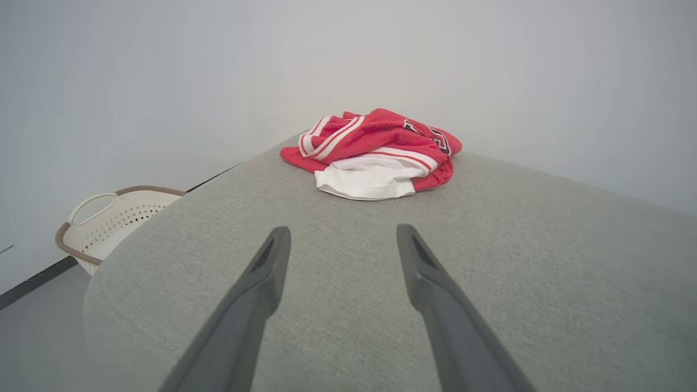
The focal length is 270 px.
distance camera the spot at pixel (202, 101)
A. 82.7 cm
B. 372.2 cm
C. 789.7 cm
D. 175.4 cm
A
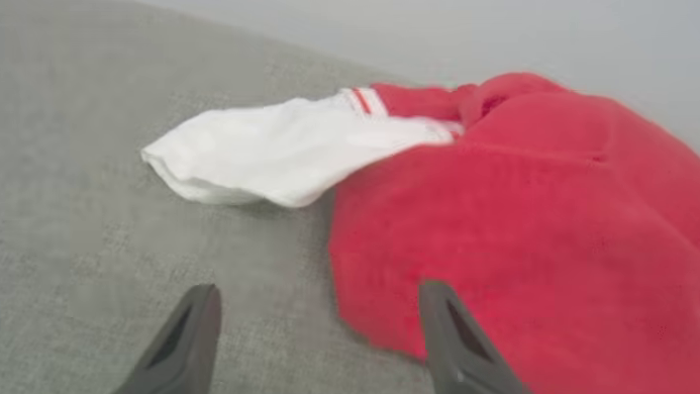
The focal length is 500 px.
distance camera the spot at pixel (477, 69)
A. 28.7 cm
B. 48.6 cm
B
